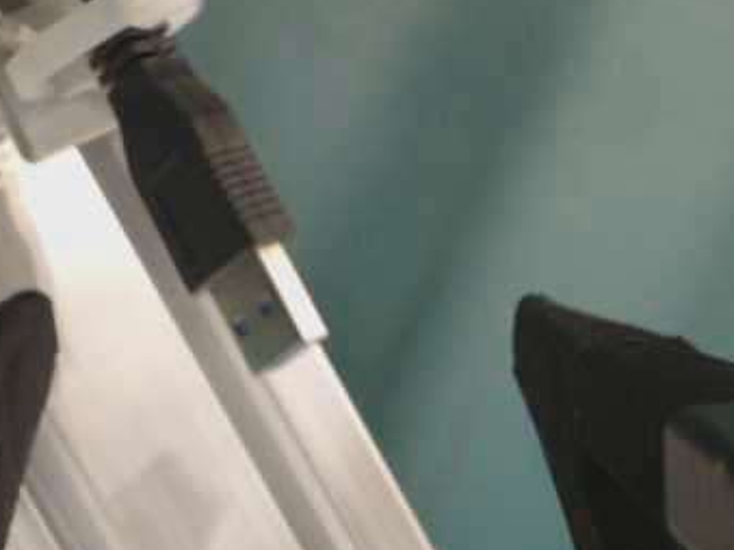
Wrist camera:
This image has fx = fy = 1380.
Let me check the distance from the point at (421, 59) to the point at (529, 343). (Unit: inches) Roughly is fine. 4 inches.
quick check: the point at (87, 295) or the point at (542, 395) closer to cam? The point at (542, 395).
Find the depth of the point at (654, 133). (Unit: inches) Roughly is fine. 11 inches.
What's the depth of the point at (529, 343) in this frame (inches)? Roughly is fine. 6 inches.
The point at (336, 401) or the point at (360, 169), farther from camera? The point at (360, 169).
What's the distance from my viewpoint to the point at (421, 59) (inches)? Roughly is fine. 10 inches.
